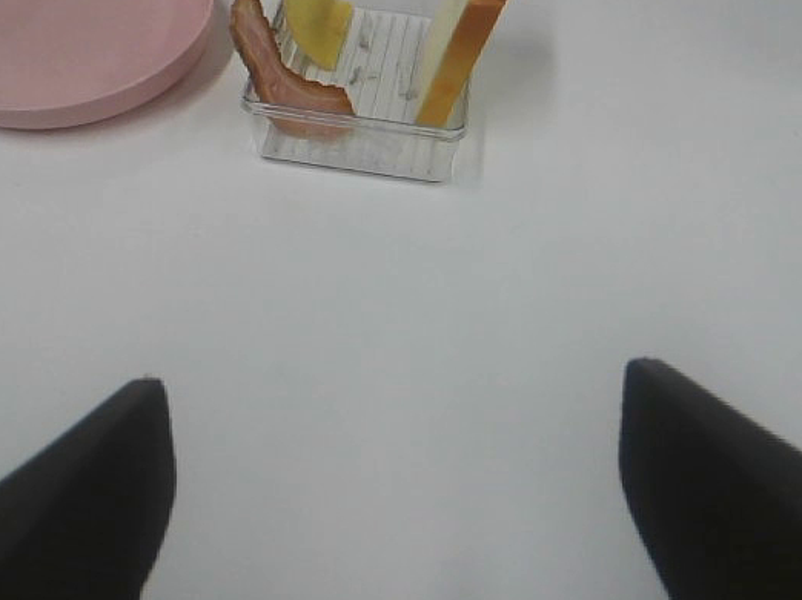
[INFO] gripper approach distance the bacon strip: 361mm.
[INFO] lateral correction for the bacon strip: 57mm left.
